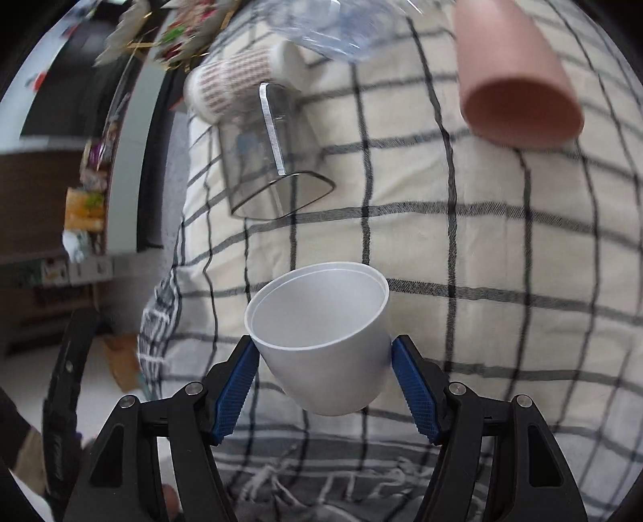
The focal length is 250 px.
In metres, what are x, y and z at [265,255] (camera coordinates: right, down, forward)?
(-0.050, -0.017, 0.204)

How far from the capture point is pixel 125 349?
140.2 centimetres

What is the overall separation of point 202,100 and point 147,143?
145.4cm

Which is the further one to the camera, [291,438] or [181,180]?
[181,180]

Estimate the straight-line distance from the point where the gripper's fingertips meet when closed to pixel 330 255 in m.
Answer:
0.069

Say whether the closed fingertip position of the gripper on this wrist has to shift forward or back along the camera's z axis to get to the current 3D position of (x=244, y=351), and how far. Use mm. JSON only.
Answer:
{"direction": "back", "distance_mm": 35}

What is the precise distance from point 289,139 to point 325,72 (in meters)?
0.095

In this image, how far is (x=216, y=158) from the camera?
227 mm

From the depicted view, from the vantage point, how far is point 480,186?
121 mm

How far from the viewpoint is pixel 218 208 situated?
9.04 inches

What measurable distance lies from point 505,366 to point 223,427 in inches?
6.36

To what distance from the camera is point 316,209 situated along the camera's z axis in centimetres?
17.7

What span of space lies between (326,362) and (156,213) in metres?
1.656

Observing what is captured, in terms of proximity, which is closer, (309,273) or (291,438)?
(309,273)

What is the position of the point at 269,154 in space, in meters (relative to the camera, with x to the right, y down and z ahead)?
(-0.032, -0.071, 0.129)

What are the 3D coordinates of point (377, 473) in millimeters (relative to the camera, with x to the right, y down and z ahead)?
(53, 196, 184)

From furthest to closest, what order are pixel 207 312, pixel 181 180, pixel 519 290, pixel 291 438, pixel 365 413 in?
pixel 181 180
pixel 207 312
pixel 291 438
pixel 365 413
pixel 519 290

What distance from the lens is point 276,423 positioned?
0.216 metres

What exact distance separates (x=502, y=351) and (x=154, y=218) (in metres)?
1.731

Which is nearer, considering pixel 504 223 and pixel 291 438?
pixel 504 223

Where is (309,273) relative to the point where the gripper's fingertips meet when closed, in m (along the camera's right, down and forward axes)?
(-0.010, -0.038, 0.008)

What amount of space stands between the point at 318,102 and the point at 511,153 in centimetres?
14.8

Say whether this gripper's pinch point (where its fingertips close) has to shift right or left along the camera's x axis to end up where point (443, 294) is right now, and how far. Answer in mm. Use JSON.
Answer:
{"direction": "right", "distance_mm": 72}

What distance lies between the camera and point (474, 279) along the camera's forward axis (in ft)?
0.427

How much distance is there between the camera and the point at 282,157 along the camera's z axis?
12.7cm

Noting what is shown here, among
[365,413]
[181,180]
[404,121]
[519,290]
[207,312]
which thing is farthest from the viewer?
[181,180]

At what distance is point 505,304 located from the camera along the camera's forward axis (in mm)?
121
